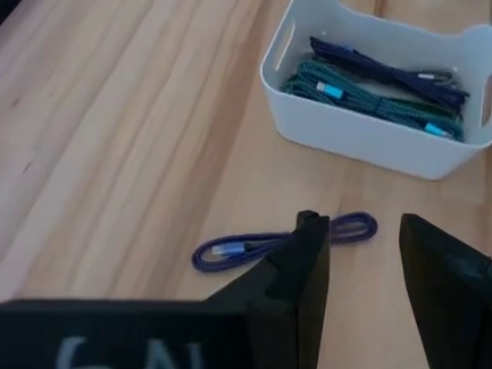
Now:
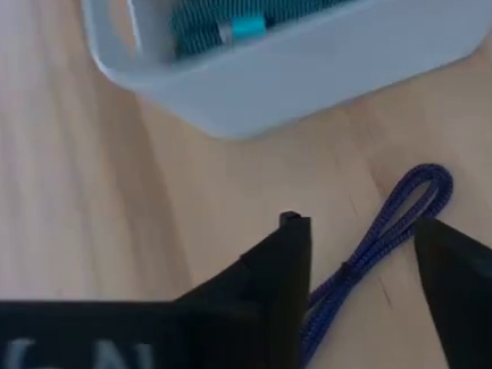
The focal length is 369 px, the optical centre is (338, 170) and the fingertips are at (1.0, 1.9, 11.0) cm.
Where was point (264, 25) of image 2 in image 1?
[340, 97]
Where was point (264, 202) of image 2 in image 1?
[277, 185]
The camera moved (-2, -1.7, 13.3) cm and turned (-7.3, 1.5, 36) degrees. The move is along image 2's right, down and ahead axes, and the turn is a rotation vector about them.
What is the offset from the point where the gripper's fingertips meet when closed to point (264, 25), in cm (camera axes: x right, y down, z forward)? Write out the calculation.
Same point in image 1: (340, 97)
Lens distortion: small
With the camera's turn undone = (340, 97) rotated by (7.3, -1.5, -36) degrees = (271, 66)
Parallax in y = 66 − 25 = 41 px
Pixels from centre = 66 − 170 = -104 px
Depth = (focal length × move down − pixels from centre × move ahead) ÷ parallax = (369 × (-1.7) − (-104) × 13.3) ÷ 41 = (-627.3 − (-1383.2)) ÷ 41 = 755.9 ÷ 41 = 18.4 cm
Right of the camera = (x − centre x) × depth ÷ focal length = (264 − 338) × 18.4 ÷ 369 = -3.7 cm
Down from the camera = (y − centre y) × depth ÷ focal length = (25 − 170) × 18.4 ÷ 369 = -7.2 cm
From the fingertips = (right, down, depth) − fingertips = (-3.7, -7.2, 18.4) − (1.0, 1.9, 11.0) = (-4.7, -9.1, 7.4) cm
Would the fingertips close on that exact spot? no
